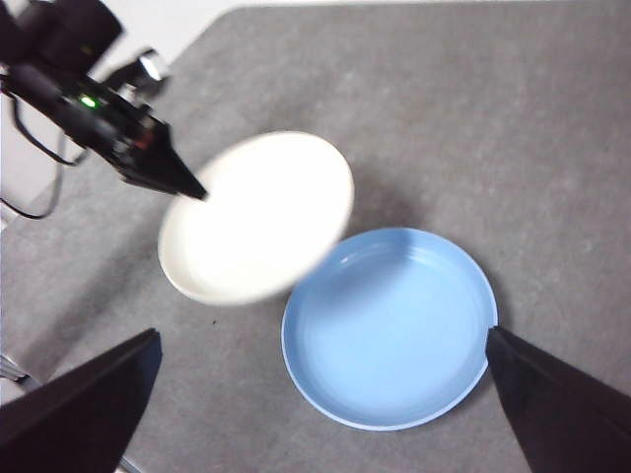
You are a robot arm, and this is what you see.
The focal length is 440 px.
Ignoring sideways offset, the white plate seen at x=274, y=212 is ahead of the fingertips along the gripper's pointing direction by 31.6 cm.
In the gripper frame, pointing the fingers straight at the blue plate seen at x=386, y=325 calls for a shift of 6.0 cm to the right and 16.0 cm down.
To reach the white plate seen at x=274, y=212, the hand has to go left.
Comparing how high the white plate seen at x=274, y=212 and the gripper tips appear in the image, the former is higher.
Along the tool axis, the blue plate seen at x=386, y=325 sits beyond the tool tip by 25.6 cm.
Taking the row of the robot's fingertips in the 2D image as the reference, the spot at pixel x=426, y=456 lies below it.
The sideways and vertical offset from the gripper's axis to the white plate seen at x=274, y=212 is 4.9 cm to the left and 6.7 cm down.
